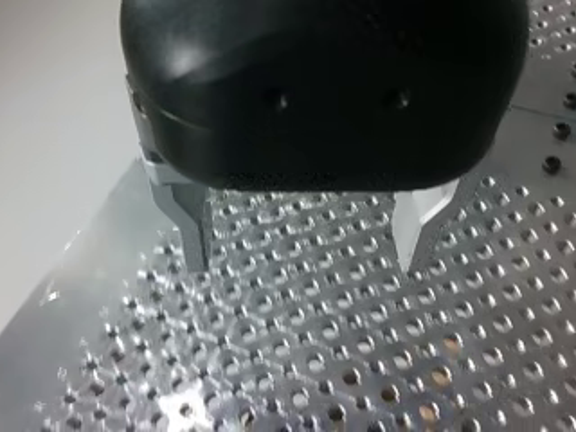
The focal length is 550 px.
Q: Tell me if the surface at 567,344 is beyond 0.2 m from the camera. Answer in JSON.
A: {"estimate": true}
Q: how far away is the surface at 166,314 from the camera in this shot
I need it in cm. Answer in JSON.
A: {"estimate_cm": 30.6}
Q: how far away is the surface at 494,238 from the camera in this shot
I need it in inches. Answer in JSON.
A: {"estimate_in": 12.6}
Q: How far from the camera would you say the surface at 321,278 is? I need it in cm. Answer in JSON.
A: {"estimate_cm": 31.3}
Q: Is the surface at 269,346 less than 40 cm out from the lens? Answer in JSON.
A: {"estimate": true}
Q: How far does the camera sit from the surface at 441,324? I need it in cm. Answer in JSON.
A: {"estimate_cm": 29.2}
